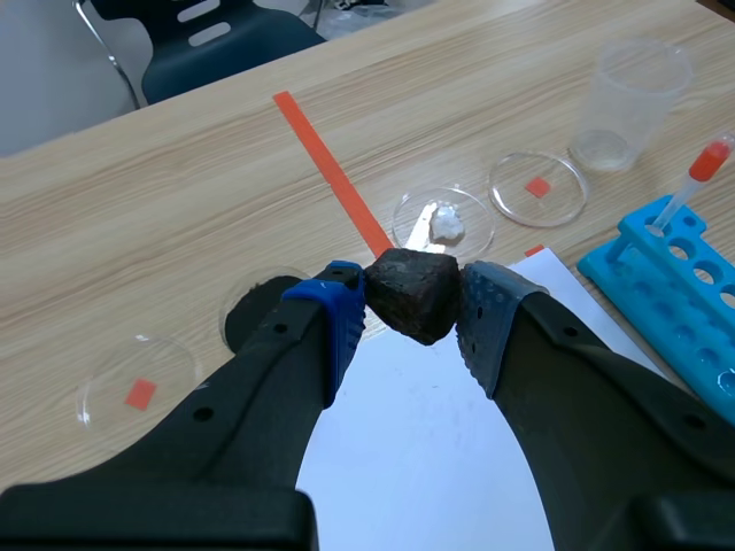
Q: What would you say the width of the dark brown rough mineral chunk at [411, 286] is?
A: Probably around 2.9 cm.
